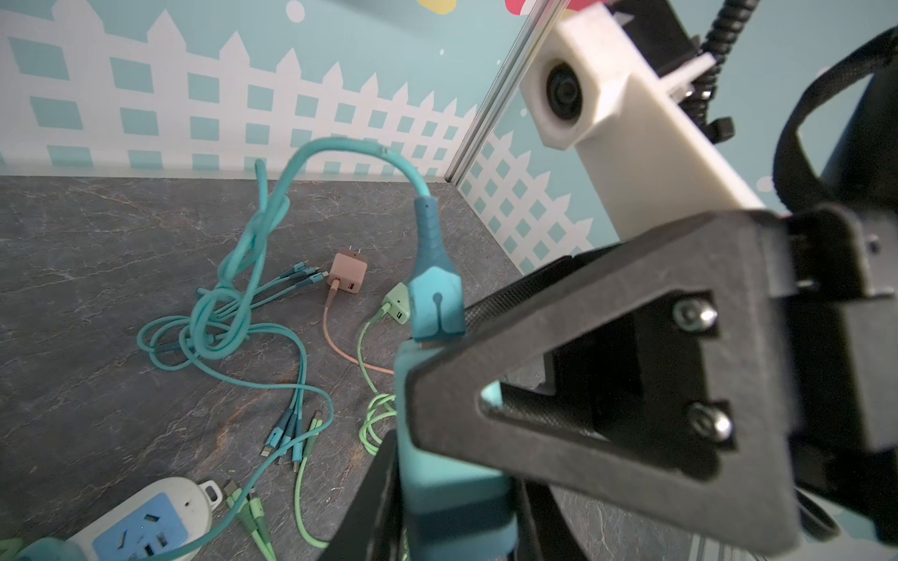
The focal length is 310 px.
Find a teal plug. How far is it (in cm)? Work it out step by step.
Pixel: (435, 287)
Edge pixels: (429, 196), (438, 338)
Size in the image = √((438 - 429)² + (338 - 196)²) = 142 px
Physical size ≈ 3.7 cm
Distance from the camera = focal length · physical size / size in the image = 310 · 3.7 / 142 = 8.1 cm
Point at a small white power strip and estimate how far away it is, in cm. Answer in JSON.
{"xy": [163, 517], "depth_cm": 20.3}
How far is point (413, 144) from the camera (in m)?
0.634
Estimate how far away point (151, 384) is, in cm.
25.8
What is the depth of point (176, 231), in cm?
34.3
